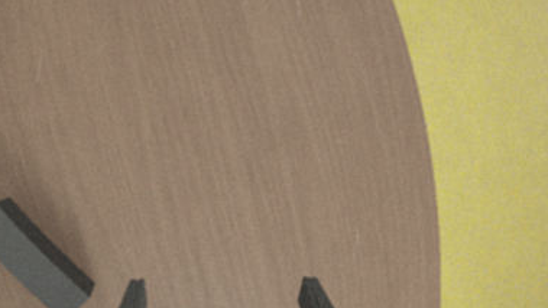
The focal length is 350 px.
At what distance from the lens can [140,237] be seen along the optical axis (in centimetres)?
20.5

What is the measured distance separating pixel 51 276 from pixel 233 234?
120 millimetres

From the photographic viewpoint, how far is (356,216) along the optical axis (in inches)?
10.12

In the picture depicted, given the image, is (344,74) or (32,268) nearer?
(32,268)

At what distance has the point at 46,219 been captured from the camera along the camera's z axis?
184mm

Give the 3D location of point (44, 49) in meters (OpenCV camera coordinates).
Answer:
(-0.143, -0.067, 0.177)

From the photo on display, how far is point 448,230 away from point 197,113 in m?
1.20

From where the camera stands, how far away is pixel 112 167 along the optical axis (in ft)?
0.65

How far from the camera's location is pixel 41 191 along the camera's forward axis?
0.18m

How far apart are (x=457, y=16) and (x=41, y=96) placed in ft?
4.46

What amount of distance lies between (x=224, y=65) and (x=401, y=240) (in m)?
0.20

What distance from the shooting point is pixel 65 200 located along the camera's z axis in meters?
0.19

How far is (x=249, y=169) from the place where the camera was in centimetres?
22.7

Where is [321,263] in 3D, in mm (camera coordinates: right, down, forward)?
(37, 81, 250)

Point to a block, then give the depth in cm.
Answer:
(33, 259), 16.3 cm

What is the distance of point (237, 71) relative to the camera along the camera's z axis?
0.22 meters
